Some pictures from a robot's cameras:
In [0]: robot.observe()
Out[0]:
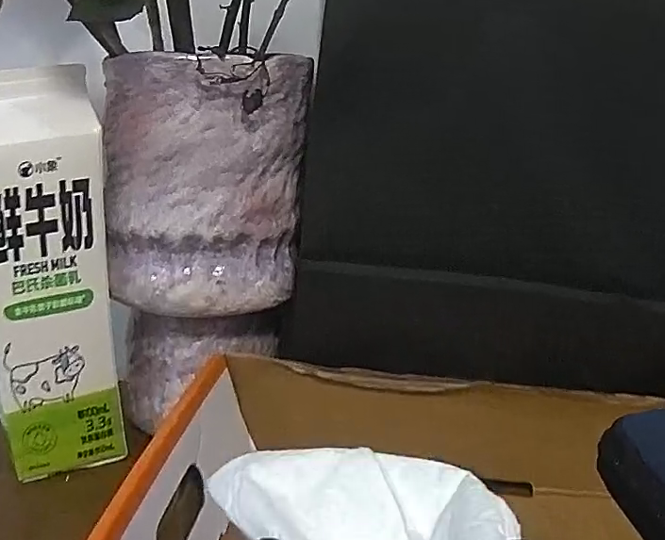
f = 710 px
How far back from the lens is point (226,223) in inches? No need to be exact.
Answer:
It's about 15 inches away.
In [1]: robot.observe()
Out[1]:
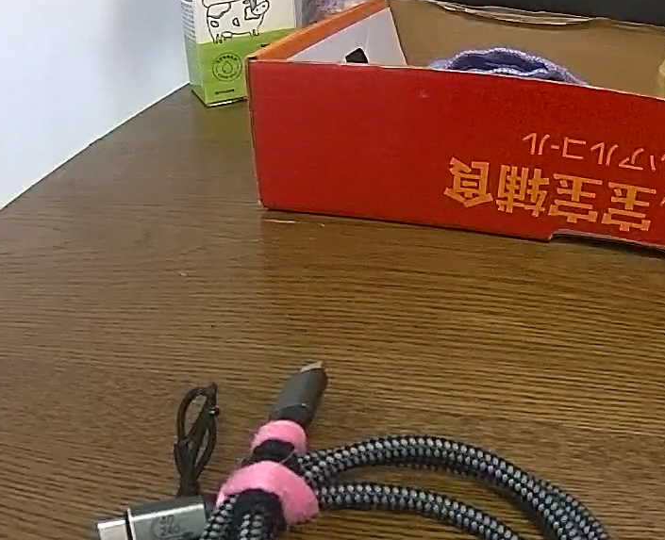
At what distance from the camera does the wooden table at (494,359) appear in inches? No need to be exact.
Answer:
It's 9 inches away.
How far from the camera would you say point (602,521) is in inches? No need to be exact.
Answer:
That's 6 inches.
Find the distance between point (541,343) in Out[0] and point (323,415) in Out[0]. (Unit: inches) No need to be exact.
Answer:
~5 inches
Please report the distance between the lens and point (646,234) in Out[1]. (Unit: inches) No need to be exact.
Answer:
Depth: 11 inches.
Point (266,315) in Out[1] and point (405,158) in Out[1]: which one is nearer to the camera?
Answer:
Point (266,315) in Out[1], by the look of it.
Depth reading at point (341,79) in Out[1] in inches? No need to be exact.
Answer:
Roughly 11 inches from the viewpoint.
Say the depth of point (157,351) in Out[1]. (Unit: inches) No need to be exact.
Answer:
Around 9 inches.
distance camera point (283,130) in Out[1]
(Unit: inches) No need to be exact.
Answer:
Depth: 12 inches.
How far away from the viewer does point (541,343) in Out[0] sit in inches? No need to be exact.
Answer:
Close to 15 inches.
